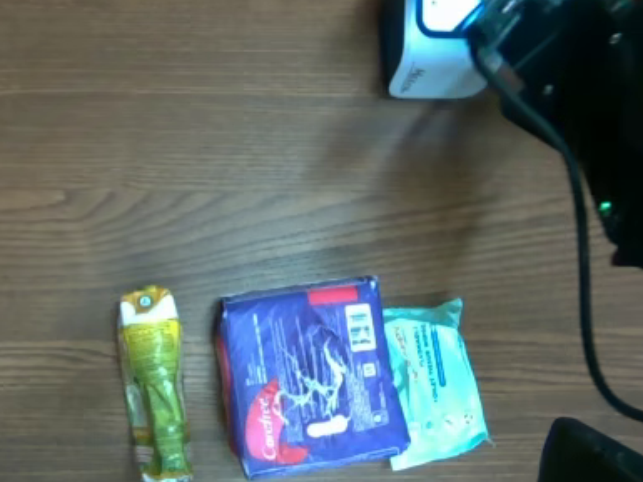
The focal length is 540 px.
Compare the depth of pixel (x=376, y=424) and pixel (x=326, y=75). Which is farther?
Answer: pixel (x=326, y=75)
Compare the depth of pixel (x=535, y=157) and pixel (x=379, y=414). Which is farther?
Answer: pixel (x=535, y=157)
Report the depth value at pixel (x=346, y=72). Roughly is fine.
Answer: about 507 millimetres
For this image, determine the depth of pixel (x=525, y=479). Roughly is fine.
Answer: about 460 millimetres
